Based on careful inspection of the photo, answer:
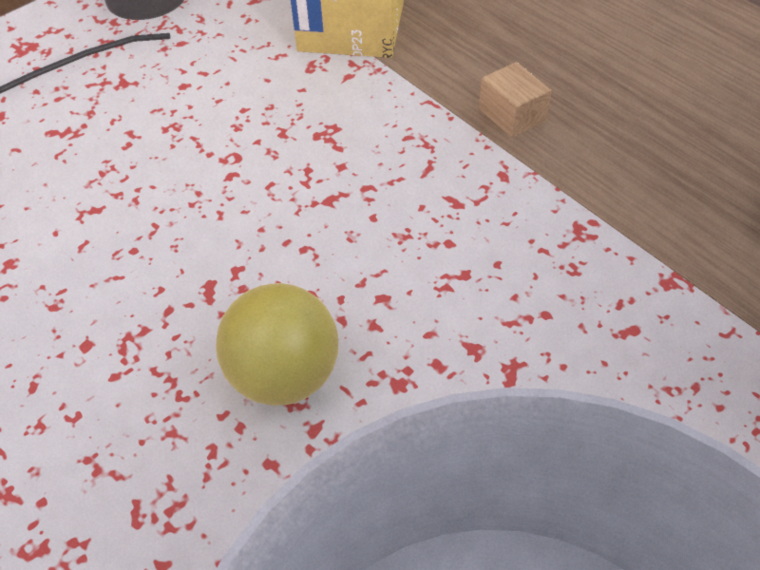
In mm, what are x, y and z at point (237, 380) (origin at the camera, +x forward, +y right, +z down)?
(353, -63, 42)

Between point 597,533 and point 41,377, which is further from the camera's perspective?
point 41,377

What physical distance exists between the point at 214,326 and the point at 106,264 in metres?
0.077

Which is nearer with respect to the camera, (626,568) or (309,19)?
(626,568)

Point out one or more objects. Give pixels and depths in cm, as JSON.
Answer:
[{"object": "ball", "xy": [276, 344], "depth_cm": 34.3}]

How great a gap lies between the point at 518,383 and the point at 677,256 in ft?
0.399

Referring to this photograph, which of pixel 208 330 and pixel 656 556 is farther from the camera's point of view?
pixel 208 330

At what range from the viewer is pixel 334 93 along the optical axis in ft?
1.712

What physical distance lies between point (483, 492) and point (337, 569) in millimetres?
64

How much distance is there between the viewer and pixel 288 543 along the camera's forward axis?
0.257 metres

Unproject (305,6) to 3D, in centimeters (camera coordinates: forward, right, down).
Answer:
(51.7, -4.8, -18.1)

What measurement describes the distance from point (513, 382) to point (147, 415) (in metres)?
0.177

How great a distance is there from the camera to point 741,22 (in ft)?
1.825

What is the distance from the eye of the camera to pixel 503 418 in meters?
0.265

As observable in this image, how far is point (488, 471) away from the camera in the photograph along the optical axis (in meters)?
0.296

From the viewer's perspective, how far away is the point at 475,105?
1.672ft

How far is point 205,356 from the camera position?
0.401 m

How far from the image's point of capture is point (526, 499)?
31.4 cm
